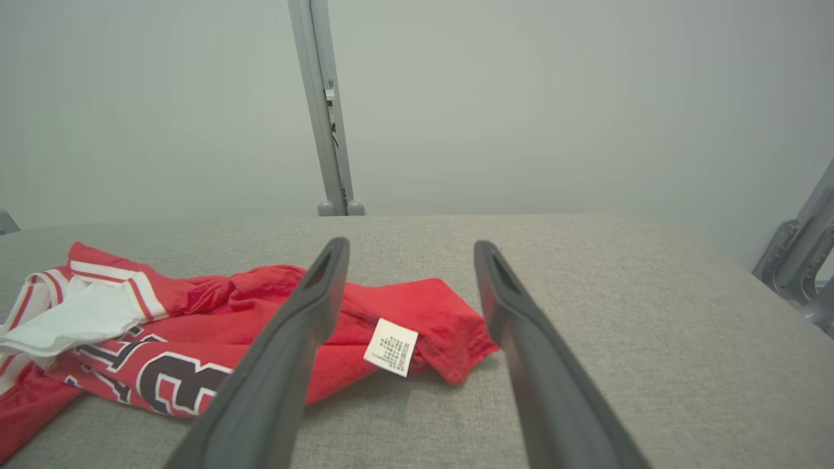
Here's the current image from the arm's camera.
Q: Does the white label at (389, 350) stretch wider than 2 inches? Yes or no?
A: no
